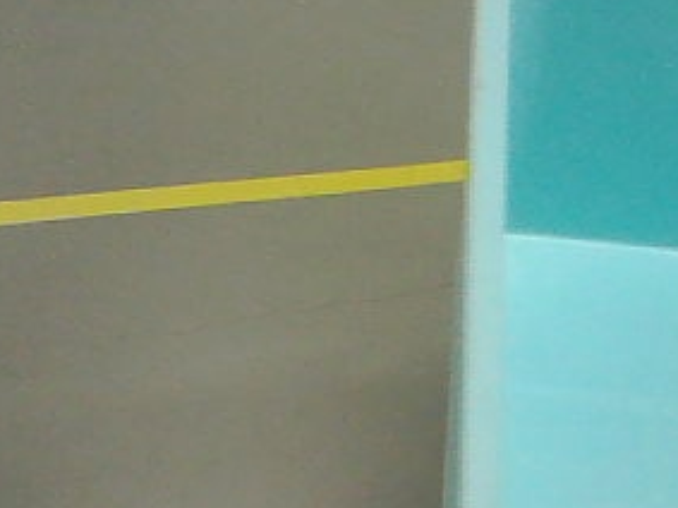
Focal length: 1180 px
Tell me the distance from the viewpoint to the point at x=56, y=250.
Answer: The point at x=56, y=250 sits about 172.0 cm away.
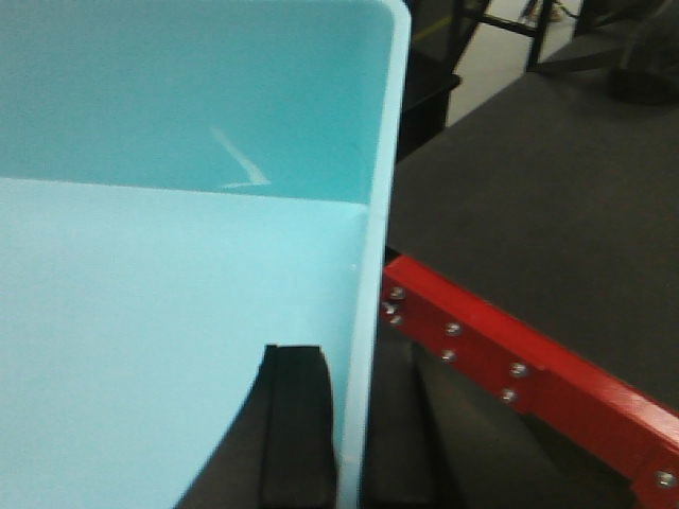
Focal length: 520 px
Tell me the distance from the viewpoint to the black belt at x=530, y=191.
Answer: The black belt at x=530, y=191 sits about 69.4 cm away.
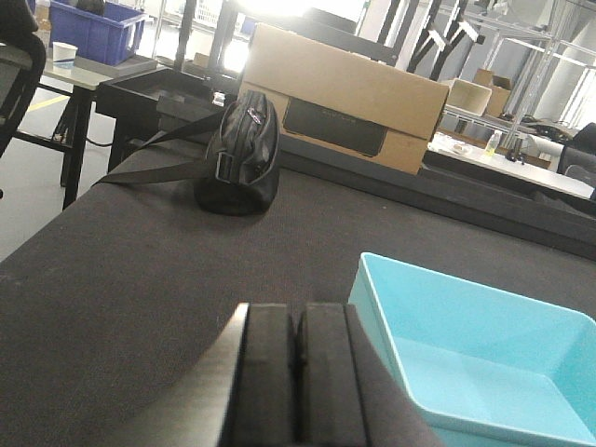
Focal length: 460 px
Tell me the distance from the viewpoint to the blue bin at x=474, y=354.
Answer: The blue bin at x=474, y=354 sits about 58.9 cm away.
